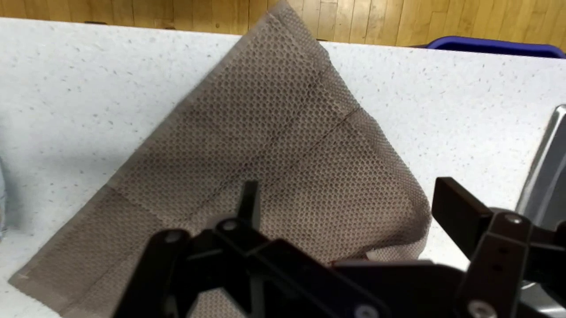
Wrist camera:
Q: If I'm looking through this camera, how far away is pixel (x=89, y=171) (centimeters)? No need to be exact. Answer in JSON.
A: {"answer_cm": 27}
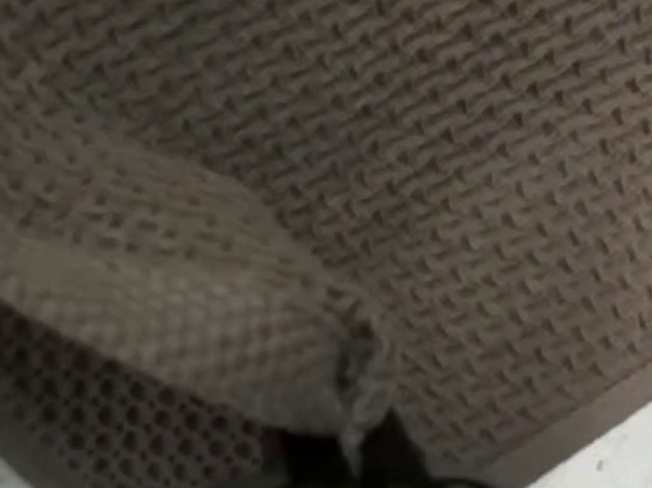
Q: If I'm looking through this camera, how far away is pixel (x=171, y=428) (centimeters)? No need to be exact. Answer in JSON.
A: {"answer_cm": 19}
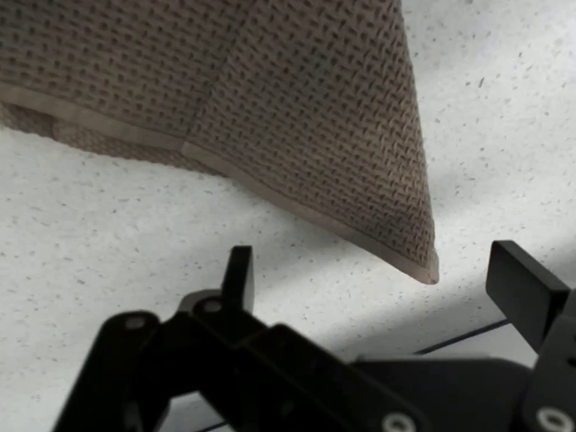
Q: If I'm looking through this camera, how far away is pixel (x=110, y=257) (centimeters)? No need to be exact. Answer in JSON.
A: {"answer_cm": 23}
